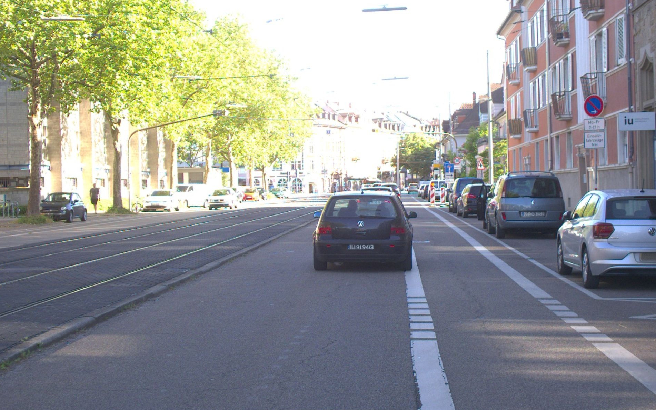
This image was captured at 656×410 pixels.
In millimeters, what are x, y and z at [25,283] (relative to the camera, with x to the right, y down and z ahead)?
(-4416, 1139, 17269)

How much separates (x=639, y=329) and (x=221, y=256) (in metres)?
11.7

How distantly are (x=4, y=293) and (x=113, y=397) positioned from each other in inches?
287

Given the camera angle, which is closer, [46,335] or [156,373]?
[156,373]

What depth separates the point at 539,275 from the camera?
19.7 metres

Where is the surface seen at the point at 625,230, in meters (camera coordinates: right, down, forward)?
(4.16, 0.36, 16.55)

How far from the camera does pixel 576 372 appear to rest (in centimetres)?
971

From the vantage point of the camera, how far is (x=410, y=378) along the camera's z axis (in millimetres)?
9277

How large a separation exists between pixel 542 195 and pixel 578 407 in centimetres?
2341

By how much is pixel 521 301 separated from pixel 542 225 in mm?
16189

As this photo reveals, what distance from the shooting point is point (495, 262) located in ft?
73.8

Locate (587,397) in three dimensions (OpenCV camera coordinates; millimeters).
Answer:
(1892, 1395, 8619)

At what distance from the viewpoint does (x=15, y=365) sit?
382 inches

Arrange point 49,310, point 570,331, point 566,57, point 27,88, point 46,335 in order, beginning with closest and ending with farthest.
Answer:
point 46,335 → point 570,331 → point 49,310 → point 566,57 → point 27,88

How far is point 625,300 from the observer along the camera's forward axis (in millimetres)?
15595

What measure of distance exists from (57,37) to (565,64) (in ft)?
72.9

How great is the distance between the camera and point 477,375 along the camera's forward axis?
9407mm

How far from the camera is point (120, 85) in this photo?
2307 inches

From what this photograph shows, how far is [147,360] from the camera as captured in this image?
10228mm

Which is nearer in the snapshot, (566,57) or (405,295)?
(405,295)

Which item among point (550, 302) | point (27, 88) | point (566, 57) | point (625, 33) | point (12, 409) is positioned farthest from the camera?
point (27, 88)

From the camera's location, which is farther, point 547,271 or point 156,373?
point 547,271

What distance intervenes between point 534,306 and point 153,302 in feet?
15.7
